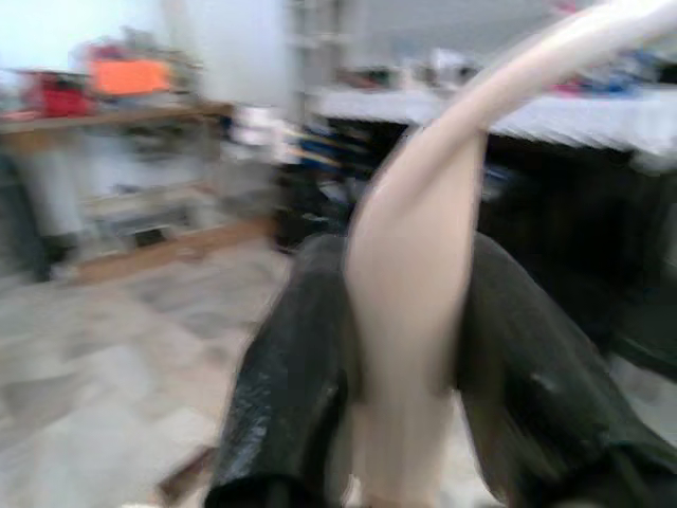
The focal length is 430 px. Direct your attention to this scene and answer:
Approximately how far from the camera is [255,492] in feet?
0.217

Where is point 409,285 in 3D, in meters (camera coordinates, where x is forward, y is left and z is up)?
(0.066, -0.011, -0.006)

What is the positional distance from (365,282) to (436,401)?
1.13 inches

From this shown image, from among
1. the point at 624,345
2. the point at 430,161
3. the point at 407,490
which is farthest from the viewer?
the point at 624,345

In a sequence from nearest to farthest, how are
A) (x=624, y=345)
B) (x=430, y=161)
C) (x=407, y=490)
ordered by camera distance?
(x=430, y=161) → (x=407, y=490) → (x=624, y=345)

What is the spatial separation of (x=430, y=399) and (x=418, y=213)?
3.7 centimetres

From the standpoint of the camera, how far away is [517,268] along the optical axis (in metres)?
0.073

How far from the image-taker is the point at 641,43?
2.65 inches

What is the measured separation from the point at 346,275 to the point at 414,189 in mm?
20

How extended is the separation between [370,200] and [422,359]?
0.094 ft

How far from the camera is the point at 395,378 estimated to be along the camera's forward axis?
2.94 inches

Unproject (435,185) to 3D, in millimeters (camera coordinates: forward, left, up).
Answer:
(60, -14, 8)

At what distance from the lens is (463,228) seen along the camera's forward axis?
65 mm

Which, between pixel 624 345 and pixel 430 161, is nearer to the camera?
pixel 430 161

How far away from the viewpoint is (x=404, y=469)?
88 millimetres

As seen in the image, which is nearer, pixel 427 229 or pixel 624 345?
pixel 427 229

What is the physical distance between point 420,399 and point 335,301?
0.99 inches

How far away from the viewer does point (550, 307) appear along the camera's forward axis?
0.210 feet

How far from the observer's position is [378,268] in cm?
6.6

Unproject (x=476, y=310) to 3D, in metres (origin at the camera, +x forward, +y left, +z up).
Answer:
(0.067, -0.022, -0.010)

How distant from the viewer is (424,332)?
69 mm

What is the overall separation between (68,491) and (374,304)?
3.993ft

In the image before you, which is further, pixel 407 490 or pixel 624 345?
pixel 624 345
